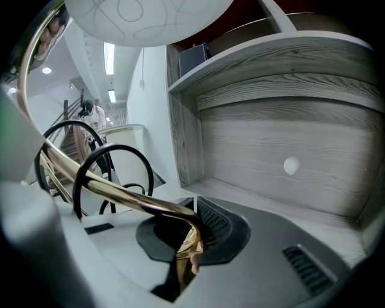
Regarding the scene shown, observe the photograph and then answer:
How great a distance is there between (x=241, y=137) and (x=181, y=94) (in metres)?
0.22

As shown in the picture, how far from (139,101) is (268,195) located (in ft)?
5.56

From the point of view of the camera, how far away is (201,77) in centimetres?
16.3

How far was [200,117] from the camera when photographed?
321mm

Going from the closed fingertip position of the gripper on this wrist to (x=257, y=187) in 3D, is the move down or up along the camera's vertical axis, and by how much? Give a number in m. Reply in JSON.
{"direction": "down", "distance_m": 0.050}

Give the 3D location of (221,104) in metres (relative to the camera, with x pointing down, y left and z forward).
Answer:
(-0.143, -0.078, 0.245)

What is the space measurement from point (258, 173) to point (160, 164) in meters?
0.90

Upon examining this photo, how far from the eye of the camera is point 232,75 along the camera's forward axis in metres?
0.15

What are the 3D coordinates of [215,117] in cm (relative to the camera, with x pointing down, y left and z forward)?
(-11.8, -6.9, 28.3)

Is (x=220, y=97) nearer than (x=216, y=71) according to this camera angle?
No

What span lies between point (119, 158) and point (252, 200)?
96.8 centimetres

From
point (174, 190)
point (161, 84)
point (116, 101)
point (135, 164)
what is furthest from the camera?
point (116, 101)

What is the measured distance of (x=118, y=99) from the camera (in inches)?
113.11

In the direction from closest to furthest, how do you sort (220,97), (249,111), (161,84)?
1. (249,111)
2. (220,97)
3. (161,84)

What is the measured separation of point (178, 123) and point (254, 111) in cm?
21.4

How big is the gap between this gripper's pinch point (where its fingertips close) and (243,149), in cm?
21.2

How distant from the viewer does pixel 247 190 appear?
0.830 feet

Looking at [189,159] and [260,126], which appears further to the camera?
[189,159]

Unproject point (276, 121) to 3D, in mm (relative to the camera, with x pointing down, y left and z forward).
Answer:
(-75, -192, 163)

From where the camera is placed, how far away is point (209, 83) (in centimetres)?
19.3

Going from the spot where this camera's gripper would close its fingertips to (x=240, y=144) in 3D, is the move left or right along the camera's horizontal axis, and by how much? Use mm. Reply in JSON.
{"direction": "right", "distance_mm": 140}

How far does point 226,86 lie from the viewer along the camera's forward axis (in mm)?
206

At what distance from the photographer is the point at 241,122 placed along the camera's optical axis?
229 millimetres

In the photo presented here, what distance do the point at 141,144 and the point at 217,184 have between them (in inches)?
63.94

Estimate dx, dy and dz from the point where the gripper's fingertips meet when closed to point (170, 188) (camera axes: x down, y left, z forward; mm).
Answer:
(74, 79, 204)

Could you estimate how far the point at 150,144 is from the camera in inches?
41.61

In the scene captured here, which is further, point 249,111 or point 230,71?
point 249,111
